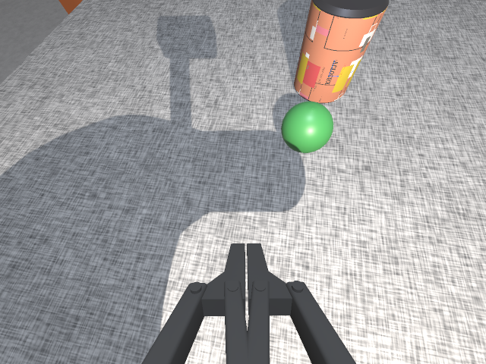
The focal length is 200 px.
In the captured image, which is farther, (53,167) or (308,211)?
(53,167)

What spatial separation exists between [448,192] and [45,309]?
422 mm

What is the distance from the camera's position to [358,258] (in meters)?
0.196

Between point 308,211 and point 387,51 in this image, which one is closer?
point 308,211

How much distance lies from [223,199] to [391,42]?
0.387 m

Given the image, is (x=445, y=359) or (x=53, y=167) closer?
(x=445, y=359)

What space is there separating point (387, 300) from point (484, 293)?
86 millimetres

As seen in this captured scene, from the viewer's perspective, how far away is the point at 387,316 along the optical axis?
17.5 centimetres

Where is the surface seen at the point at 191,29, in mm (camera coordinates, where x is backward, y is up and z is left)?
(-379, 284, 96)

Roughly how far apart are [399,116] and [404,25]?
8.70 inches

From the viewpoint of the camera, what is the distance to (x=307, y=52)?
0.786 ft

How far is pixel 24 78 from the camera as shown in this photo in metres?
0.337

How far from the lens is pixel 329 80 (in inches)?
9.75

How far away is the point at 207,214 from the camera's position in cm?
22.2

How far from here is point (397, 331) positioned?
0.559 ft

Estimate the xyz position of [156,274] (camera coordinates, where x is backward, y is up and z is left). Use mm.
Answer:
(-198, -90, 85)

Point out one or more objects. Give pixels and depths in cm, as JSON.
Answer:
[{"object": "can", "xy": [335, 45], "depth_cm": 21.3}, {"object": "ball", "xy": [307, 127], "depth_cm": 20.6}]

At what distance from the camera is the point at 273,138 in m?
0.263
